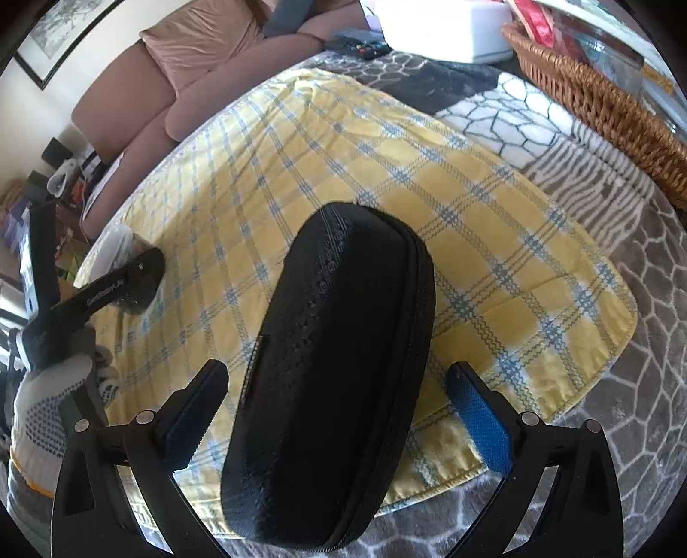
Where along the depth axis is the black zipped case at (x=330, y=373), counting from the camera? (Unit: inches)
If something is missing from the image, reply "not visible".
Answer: 2.9 in.
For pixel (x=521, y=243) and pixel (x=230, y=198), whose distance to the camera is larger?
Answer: Pixel (x=230, y=198).
